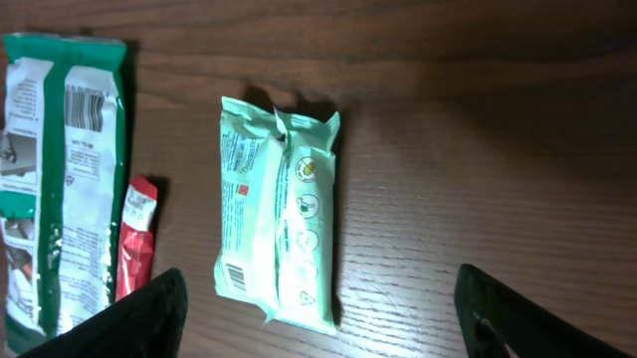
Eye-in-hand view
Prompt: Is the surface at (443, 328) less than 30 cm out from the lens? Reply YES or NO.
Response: YES

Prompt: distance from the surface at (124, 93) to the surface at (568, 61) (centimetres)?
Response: Roughly 27.7 cm in a straight line.

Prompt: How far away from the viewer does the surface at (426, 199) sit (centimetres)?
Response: Roughly 17.0 cm.

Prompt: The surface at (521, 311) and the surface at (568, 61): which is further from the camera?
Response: The surface at (568, 61) lies farther out.

